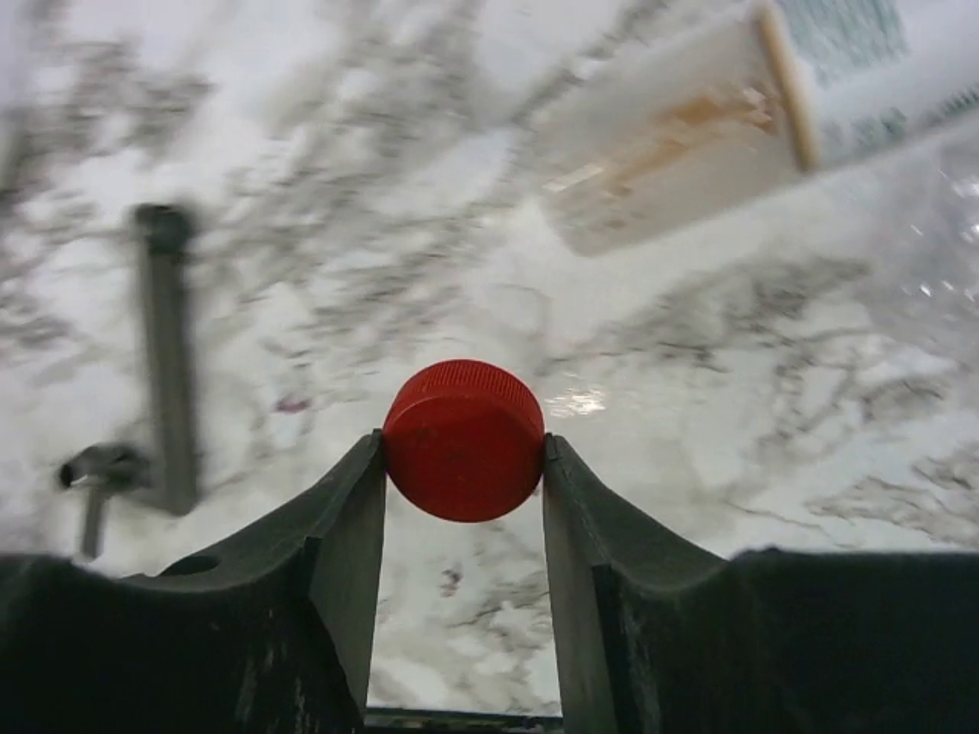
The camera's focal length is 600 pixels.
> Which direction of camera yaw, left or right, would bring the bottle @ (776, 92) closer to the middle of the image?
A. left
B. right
B
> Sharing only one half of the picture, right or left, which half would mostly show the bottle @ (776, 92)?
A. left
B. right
B
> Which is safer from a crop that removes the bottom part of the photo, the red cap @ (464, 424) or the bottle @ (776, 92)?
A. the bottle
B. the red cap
A
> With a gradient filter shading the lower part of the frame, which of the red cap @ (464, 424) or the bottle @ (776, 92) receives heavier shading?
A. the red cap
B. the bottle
A
